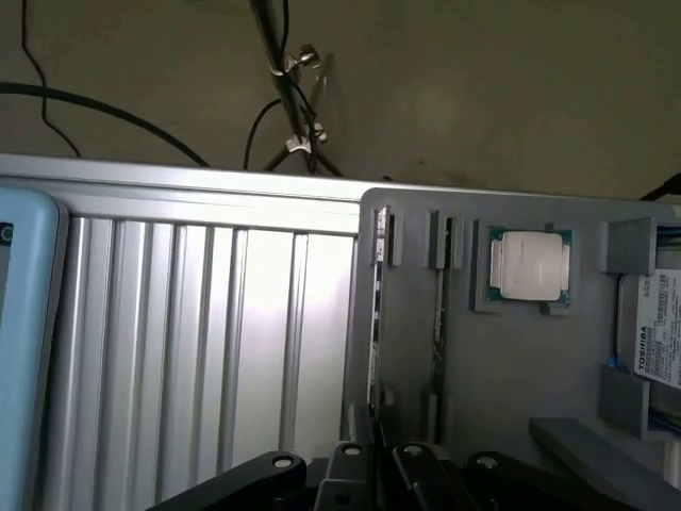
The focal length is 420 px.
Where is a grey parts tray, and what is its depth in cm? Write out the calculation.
Position in the image: (471, 366)
Edge pixels: (355, 319), (614, 335)
Size in the image = sqrt((614 - 355)**2 + (335 - 319)**2) = 259 px
Physical size ~ 17.0 cm
Depth = focal length * physical size / size in the image = 420 * 17.0 / 259 = 27.6 cm
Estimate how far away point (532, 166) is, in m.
1.156
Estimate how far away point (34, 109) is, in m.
1.127
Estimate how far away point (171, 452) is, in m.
0.273
